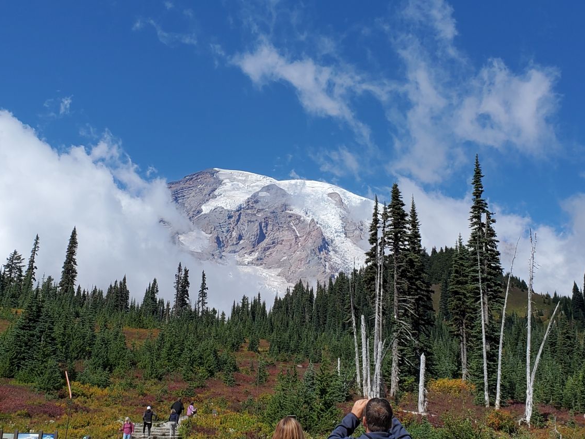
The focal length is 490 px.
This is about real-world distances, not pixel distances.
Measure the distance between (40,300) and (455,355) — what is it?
5076 centimetres

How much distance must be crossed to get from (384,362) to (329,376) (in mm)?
21308

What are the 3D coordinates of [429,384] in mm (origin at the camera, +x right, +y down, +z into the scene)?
(12076, 14528, 42688)

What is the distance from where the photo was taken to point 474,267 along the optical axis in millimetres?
40481

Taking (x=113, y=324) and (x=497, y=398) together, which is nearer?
(x=497, y=398)

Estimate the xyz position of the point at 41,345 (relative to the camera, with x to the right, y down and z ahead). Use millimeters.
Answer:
(-20545, 10295, 39867)

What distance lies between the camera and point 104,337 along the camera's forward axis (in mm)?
51455

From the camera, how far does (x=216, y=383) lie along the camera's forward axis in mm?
48051

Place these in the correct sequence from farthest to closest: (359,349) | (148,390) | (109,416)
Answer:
1. (359,349)
2. (148,390)
3. (109,416)

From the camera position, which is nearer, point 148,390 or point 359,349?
point 148,390

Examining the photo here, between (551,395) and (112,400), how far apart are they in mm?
36936

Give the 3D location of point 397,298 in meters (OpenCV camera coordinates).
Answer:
(8.76, 6.61, 40.31)

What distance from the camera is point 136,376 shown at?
45.7m

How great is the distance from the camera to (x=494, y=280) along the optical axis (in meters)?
41.0

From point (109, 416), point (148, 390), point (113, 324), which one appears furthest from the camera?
point (113, 324)

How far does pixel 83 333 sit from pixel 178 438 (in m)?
30.5

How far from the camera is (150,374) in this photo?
45782 mm

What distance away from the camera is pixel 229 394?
1654 inches

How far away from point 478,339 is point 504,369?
3.36 meters

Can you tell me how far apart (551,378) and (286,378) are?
2498 centimetres

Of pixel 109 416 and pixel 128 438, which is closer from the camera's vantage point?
pixel 128 438

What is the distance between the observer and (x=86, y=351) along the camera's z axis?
49149 millimetres

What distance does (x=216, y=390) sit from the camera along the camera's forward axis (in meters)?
44.0
